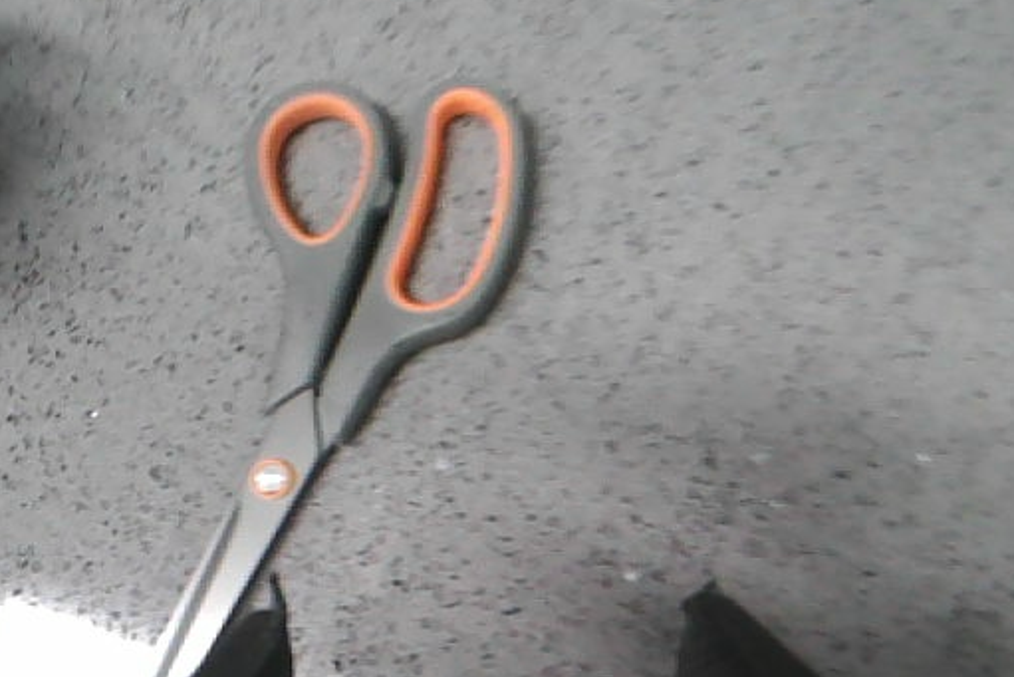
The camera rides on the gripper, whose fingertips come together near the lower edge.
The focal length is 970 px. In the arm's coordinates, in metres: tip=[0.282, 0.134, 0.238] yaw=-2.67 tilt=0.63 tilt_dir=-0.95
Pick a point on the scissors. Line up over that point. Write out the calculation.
Scissors: pixel (356, 322)
Going straight down, the gripper lands at: (554, 672)
Gap right in the image: about -0.046 m
Gap up in the image: about 0.088 m
Image right, in the arm's axes = (cos(yaw), sin(yaw)) = (cos(-2.67), sin(-2.67)) = (-0.891, -0.454)
Image up, in the arm's axes = (-sin(yaw), cos(yaw)) = (0.454, -0.891)
Move = gap right * image right + gap up * image up = -0.046 * (-0.891, -0.454) + 0.088 * (0.454, -0.891) = (0.081, -0.058) m
Goal = tip + move = (0.282, 0.134) + (0.081, -0.058) = (0.363, 0.076) m
Length of the move = sqrt(0.081^2 + (-0.058)^2) = 0.100 m
Lined up already (within 0.02 m)? 0.100 >= 0.02, so no
